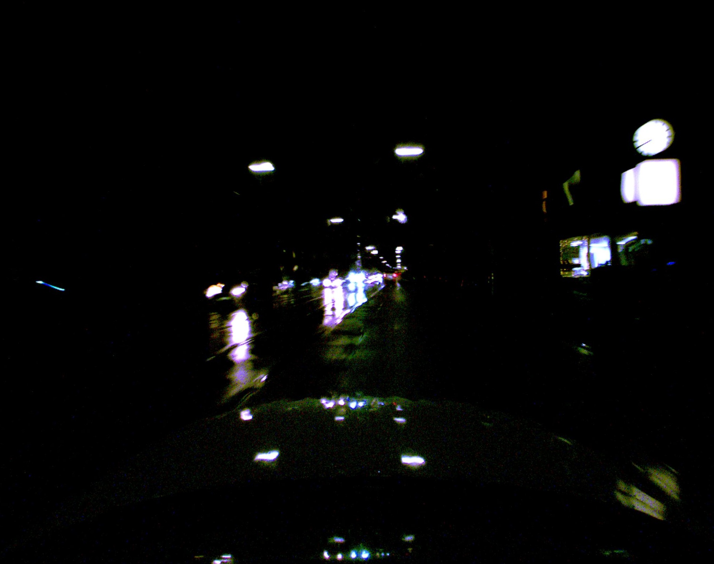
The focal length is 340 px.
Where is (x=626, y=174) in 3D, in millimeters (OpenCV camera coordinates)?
(6958, -2757, 8831)

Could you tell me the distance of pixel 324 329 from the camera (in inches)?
364

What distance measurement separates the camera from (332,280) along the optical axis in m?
38.2

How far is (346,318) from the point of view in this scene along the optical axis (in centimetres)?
1143

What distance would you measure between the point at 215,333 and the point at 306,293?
32.1 metres

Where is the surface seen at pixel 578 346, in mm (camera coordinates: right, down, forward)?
(4725, 1367, 7452)

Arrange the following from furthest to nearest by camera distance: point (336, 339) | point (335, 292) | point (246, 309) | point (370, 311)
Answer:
point (335, 292), point (246, 309), point (370, 311), point (336, 339)

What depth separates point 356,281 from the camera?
5573 cm

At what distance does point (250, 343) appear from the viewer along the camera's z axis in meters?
7.51

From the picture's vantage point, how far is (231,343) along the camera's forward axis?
7784mm

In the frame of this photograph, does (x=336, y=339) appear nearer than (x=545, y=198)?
Yes

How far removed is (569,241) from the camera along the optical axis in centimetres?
2232

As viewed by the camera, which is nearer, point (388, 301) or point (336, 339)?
point (336, 339)

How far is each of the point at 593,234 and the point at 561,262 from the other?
3.95 meters

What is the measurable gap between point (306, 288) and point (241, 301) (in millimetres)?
21877

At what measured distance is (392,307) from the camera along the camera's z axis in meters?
15.6

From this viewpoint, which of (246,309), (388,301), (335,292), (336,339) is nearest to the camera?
(336,339)

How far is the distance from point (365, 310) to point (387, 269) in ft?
139

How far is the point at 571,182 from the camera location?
2156 cm

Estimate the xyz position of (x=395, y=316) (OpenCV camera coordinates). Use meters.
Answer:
(1.33, 1.23, 12.34)

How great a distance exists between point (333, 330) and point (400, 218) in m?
41.6

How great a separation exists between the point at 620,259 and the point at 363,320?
1390 centimetres

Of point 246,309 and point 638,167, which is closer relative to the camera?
point 638,167
